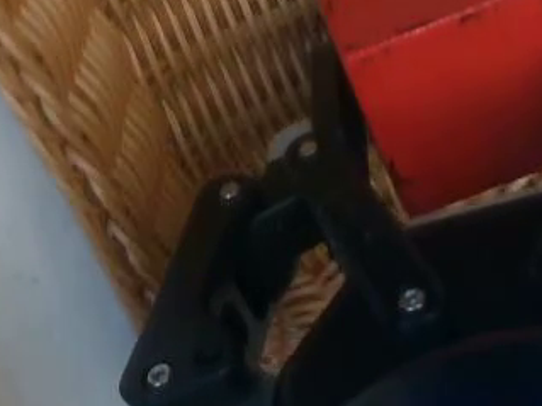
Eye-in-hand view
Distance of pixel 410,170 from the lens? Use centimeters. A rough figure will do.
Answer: 21cm
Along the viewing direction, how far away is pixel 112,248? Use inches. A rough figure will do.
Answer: 11in
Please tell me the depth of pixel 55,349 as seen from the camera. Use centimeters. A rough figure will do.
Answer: 37cm
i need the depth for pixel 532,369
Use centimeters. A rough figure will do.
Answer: 12cm
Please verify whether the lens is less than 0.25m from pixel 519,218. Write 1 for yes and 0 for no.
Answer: 1
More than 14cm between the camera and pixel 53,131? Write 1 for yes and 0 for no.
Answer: 1
